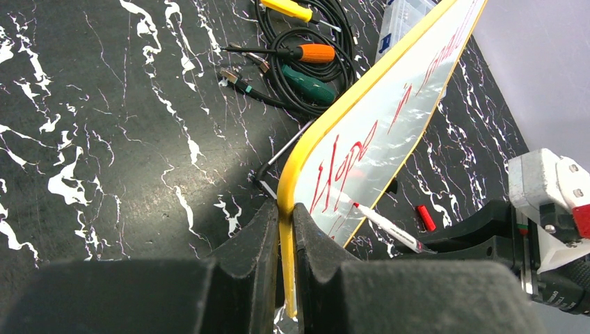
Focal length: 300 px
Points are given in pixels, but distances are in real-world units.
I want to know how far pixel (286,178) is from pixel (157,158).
Around 248 millimetres.
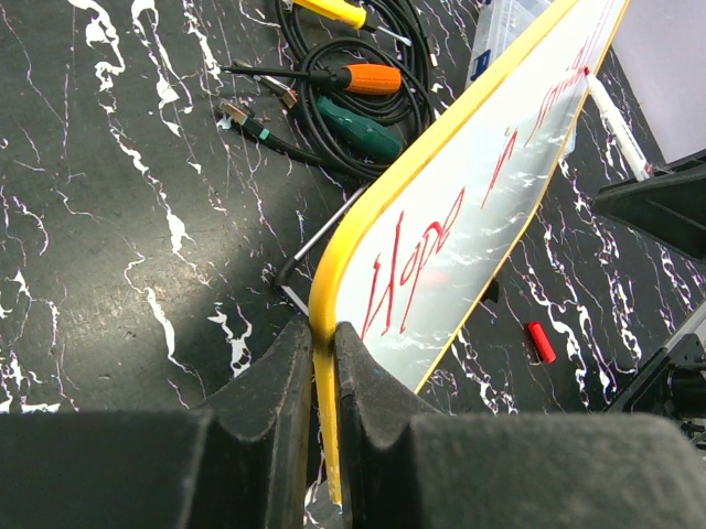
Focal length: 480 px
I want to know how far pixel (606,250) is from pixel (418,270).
Around 506 millimetres.
